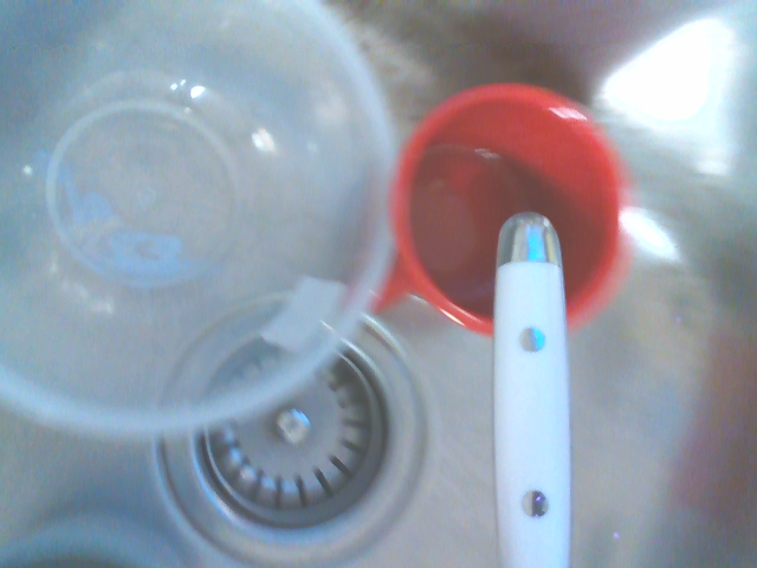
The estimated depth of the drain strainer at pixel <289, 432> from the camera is 32 cm.
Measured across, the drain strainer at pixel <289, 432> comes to 5 cm.
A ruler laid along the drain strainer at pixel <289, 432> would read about 8 cm.
